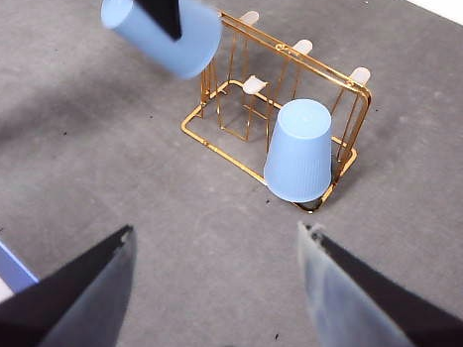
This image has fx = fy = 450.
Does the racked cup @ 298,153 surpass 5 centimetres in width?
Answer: yes
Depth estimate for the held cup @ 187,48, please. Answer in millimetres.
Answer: 474 millimetres
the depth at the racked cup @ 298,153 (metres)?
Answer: 0.464 metres
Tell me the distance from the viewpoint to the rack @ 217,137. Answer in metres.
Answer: 0.632 metres
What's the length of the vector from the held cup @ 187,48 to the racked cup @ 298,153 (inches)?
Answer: 6.4 inches
